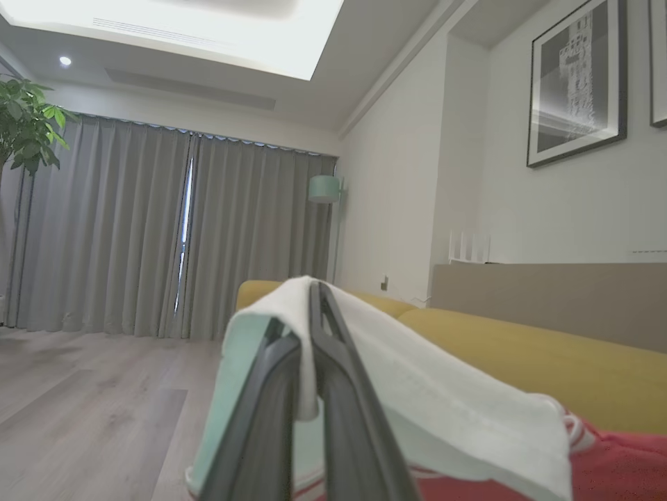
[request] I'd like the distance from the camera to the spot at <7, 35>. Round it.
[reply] About 2.3 m from the camera.
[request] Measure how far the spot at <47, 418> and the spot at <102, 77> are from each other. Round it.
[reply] Around 2.9 m.
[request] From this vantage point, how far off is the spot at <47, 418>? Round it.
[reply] 1.3 m from the camera.
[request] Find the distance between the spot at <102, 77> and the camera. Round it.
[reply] Its depth is about 2.9 m.
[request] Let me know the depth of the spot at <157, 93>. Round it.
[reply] Close to 3.1 m.
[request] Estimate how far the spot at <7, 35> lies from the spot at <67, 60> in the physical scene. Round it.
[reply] About 0.4 m.
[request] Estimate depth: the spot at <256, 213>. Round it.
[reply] 3.4 m, roughly.
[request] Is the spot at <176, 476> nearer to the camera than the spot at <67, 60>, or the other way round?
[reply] The spot at <176, 476>.
